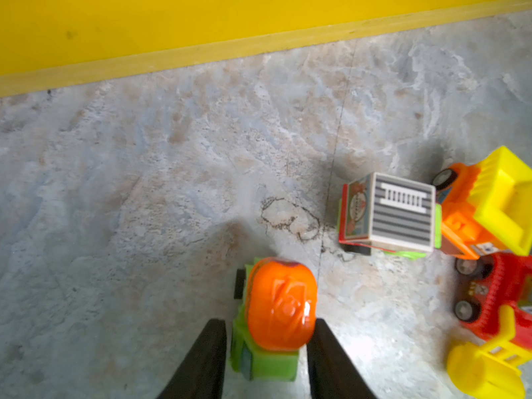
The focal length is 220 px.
From the wrist camera's point of view, how high or low is the orange vehicle located at (490, 193) relative to the gripper's aim in inches? 2 in up
Determine the left-right offset of the orange vehicle located at (490, 193) from the fingertips. Give it in inches. 4 in to the right
How far must I push the gripper forward so the fingertips line up with the orange vehicle located at (490, 193) in inches? 1 in
